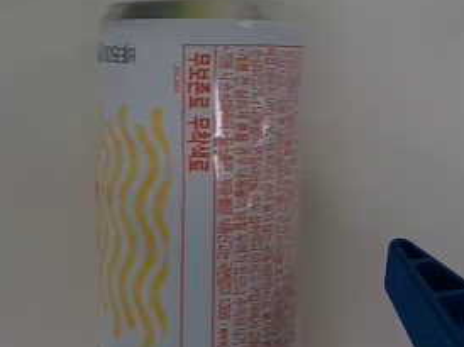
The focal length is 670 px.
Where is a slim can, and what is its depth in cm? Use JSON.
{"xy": [192, 293], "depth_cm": 14.7}
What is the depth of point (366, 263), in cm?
19.0
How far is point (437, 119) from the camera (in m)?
0.185
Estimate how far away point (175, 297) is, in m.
0.148
